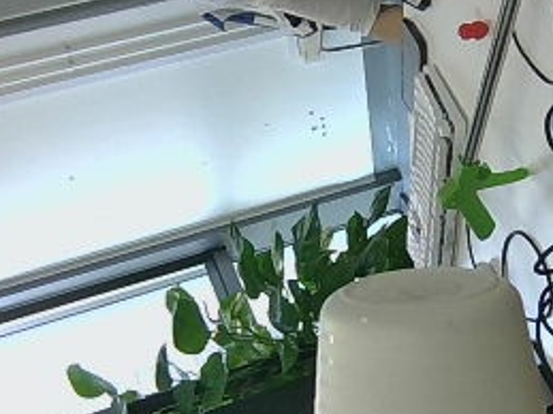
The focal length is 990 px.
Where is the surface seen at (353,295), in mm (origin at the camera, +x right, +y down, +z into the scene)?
(22, 25, 282)

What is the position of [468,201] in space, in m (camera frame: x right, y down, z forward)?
(0.227, -0.007, 1.161)

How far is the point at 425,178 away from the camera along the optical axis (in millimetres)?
1489

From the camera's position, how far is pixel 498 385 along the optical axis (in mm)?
260

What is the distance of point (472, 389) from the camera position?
25.7 centimetres

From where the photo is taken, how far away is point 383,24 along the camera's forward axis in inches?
70.61

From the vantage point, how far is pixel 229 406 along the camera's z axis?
1.083 m

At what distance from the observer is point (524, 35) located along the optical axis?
1.066 metres

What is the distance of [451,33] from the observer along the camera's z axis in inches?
50.99

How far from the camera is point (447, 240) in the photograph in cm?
152.4

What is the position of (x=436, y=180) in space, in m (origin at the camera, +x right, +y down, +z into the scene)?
(0.233, -0.039, 1.439)

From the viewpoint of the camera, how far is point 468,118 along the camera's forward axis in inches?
52.10
